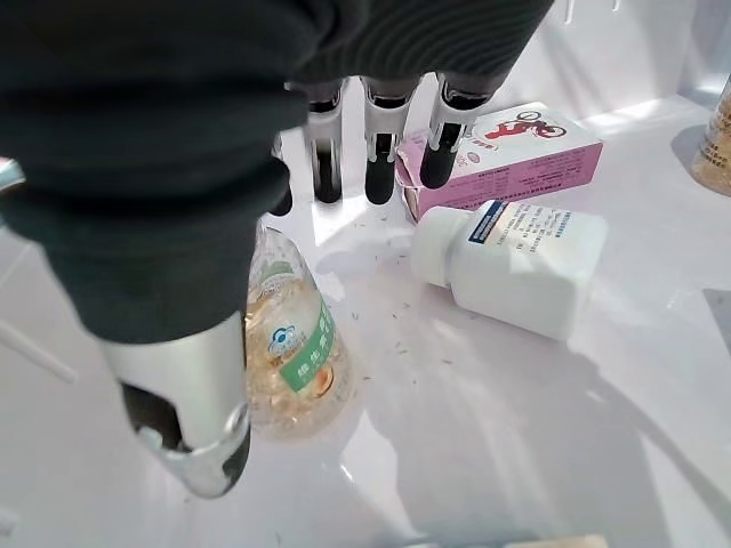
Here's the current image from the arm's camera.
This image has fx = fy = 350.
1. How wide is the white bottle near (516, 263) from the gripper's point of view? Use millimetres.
Somewhere near 48 millimetres.
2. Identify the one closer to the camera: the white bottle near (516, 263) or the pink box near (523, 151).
I'd say the white bottle.
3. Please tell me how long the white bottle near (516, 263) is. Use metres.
It measures roughly 0.071 metres.
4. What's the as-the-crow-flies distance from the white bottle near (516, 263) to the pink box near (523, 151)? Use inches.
That's roughly 4.2 inches.
